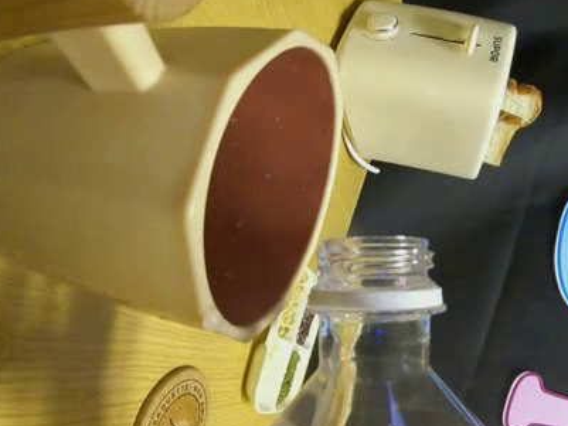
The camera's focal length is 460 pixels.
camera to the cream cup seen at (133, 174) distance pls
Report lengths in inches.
2.9 in
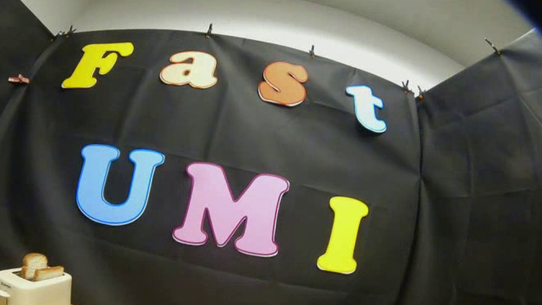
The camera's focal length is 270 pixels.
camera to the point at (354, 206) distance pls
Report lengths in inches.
34.6 in
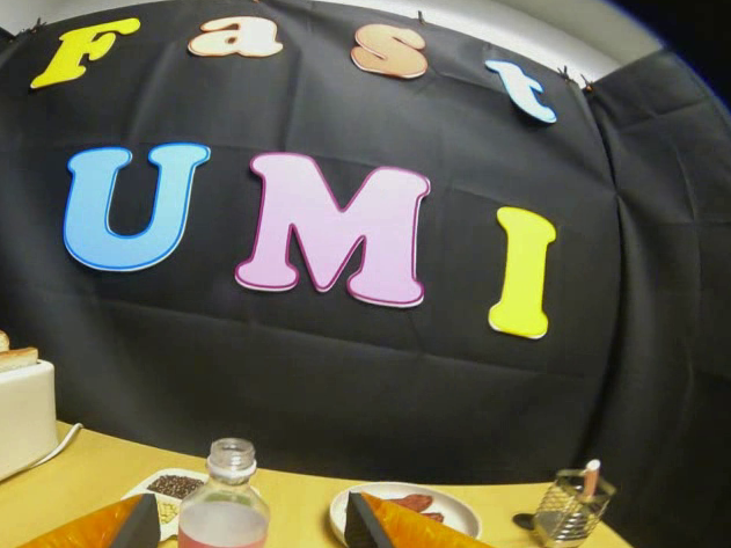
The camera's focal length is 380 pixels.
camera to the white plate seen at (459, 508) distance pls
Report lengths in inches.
16.1 in
